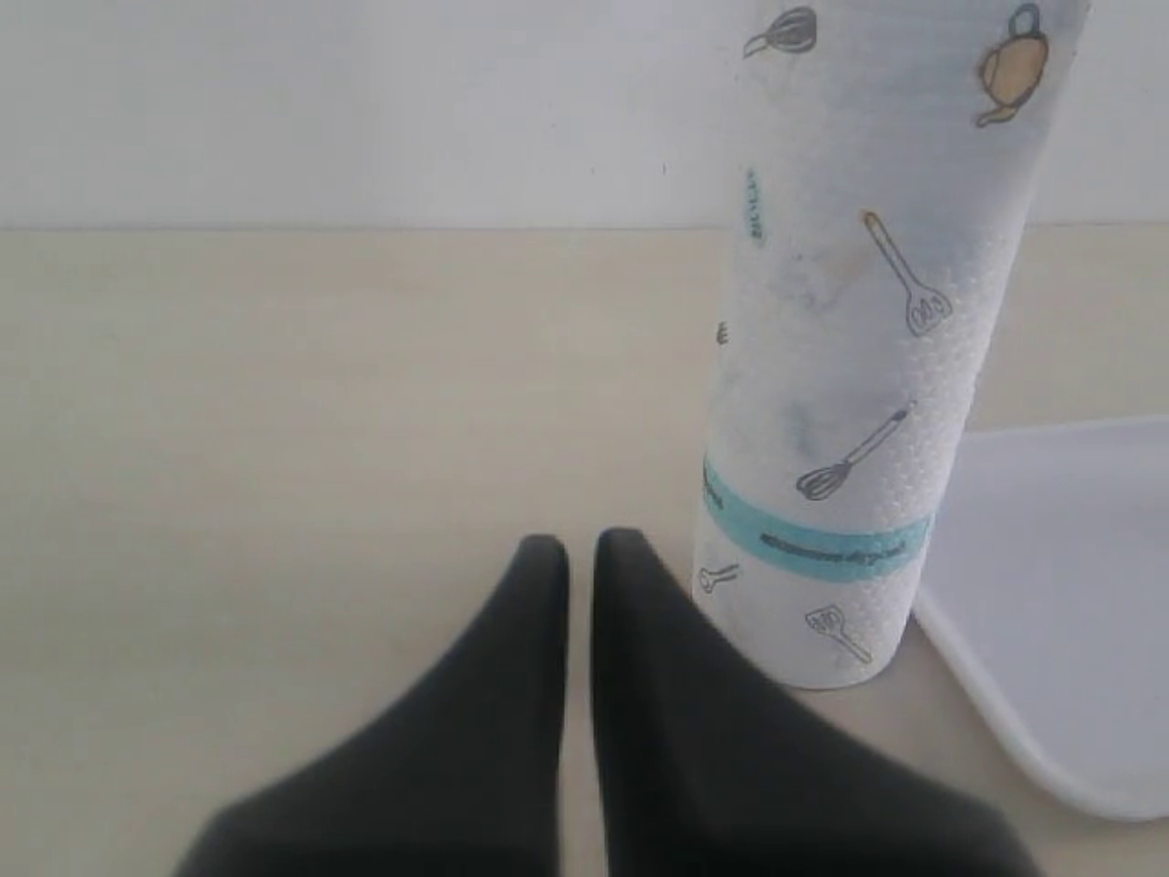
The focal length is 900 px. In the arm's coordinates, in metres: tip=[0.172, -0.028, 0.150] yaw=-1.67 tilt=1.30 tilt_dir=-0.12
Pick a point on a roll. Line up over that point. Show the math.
Roll: at (859, 329)
Going straight down, the gripper lands: below the picture
Offset right in the picture: about 0.076 m
Offset up in the picture: about 0.132 m
Picture right, in the arm's axes = (cos(yaw), sin(yaw)) = (cos(-1.67), sin(-1.67)) = (-0.099, -0.995)
Picture up, in the arm's axes = (-sin(yaw), cos(yaw)) = (0.995, -0.099)
Move = offset right * picture right + offset up * picture up = 0.076 * (-0.099, -0.995) + 0.132 * (0.995, -0.099) = (0.124, -0.089) m
New position = tip + move = (0.172, -0.028) + (0.124, -0.089) = (0.296, -0.117) m
Distance to move = sqrt(0.124^2 + (-0.089)^2) = 0.153 m
Lined up already (within 0.02 m)? 0.153 >= 0.02, so no
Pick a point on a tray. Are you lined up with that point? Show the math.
Tray: at (1078, 603)
Going straight down, the gripper lands: below the picture
Offset right in the picture: about 0.205 m
Offset up in the picture: about 0.167 m
Picture right, in the arm's axes = (cos(yaw), sin(yaw)) = (cos(-1.67), sin(-1.67)) = (-0.099, -0.995)
Picture up, in the arm's axes = (-sin(yaw), cos(yaw)) = (0.995, -0.099)
Move = offset right * picture right + offset up * picture up = 0.205 * (-0.099, -0.995) + 0.167 * (0.995, -0.099) = (0.146, -0.221) m
New position = tip + move = (0.172, -0.028) + (0.146, -0.221) = (0.318, -0.249) m
Distance to move = sqrt(0.146^2 + (-0.221)^2) = 0.265 m
Lined up (within 0.02 m)? 0.265 >= 0.02, so no
